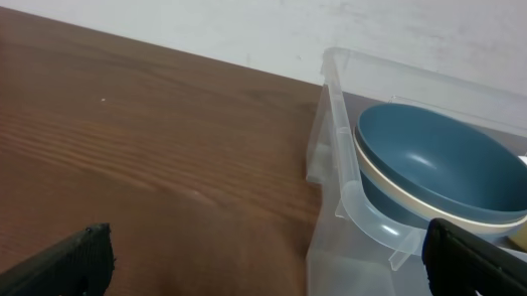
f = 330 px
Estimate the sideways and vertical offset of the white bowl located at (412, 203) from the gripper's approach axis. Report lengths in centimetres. right: 12.2 cm, down: 10.1 cm
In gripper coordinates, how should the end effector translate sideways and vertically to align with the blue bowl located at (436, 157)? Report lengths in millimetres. right: 200 mm, down: 126 mm
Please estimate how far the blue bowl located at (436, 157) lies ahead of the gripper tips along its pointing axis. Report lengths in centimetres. 24.4 cm
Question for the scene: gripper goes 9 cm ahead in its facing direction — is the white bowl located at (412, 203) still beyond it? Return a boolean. true
